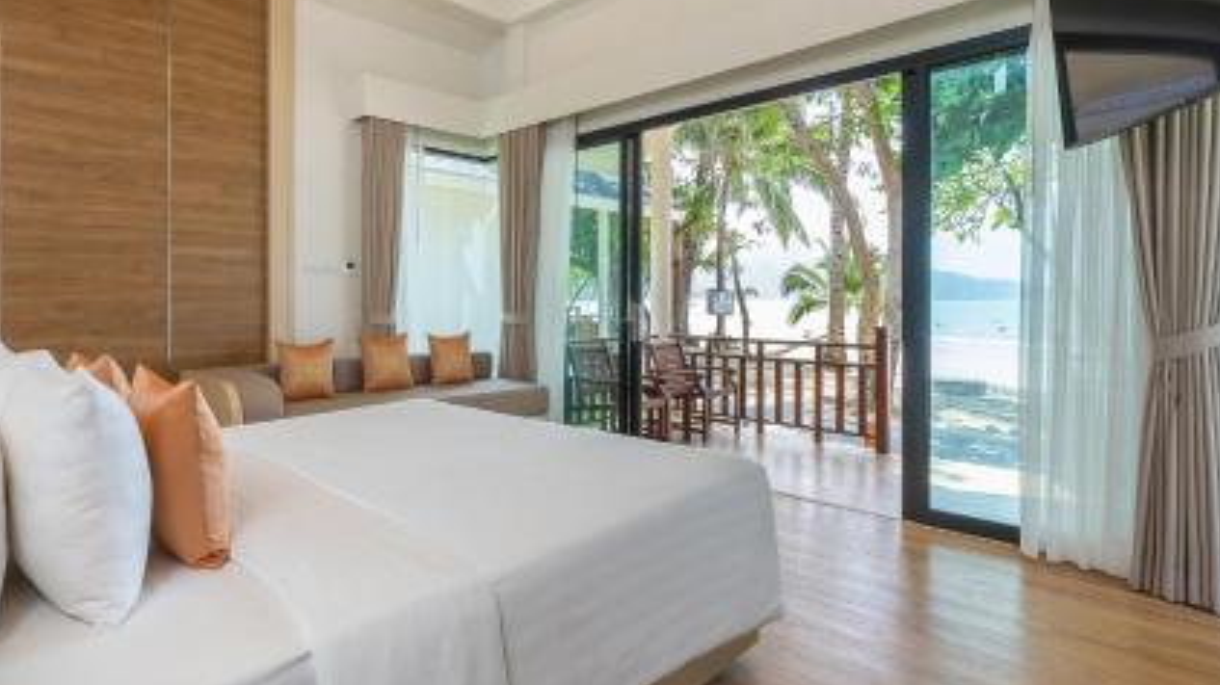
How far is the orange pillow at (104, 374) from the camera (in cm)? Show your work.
Endpoints: (68, 358), (132, 391)
True size ≈ 19.4 cm
Size in the image = √((132 − 68)² + (391 − 358)²) = 72 px
Focal length ≈ 650 px
Distance from the camera = focal length × true size / size in the image = 650 × 19.4 / 72 = 175.1 cm
